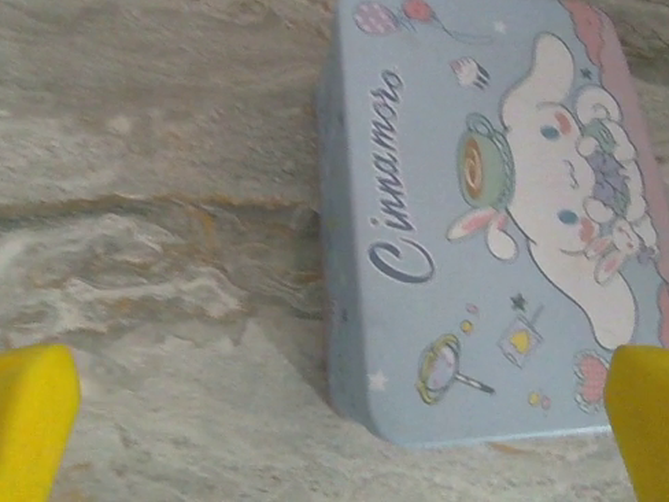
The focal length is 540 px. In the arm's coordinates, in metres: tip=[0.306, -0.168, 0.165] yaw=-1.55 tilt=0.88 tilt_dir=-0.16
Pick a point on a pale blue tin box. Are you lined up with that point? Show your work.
Pale blue tin box: pixel (505, 213)
Spot straight below the gripper: (269, 395)
Offset right in the picture ≈ 0.075 m
Offset up in the picture ≈ 0.059 m
Picture right, in the arm's axes = (cos(yaw), sin(yaw)) = (cos(-1.55), sin(-1.55)) = (0.021, -1.000)
Picture up, in the arm's axes = (-sin(yaw), cos(yaw)) = (1.000, 0.021)
Move = offset right × picture right + offset up × picture up = 0.075 × (0.021, -1.000) + 0.059 × (1.000, 0.021) = (0.061, -0.074) m
New position = tip + move = (0.306, -0.168) + (0.061, -0.074) = (0.367, -0.242) m
Length of the move = √(0.061² + (-0.074)²) = 0.096 m
Lined up (within 0.02 m)? 0.096 ≥ 0.02, so no
